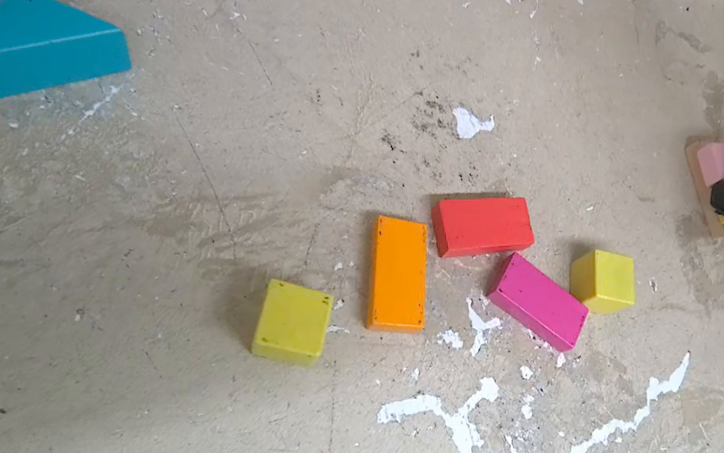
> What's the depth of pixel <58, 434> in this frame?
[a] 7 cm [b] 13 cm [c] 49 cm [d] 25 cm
d
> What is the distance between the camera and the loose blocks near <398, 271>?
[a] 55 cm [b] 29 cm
b
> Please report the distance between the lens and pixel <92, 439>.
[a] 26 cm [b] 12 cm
a
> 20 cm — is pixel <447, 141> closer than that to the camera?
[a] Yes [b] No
b
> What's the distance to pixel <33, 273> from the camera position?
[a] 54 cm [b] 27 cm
b
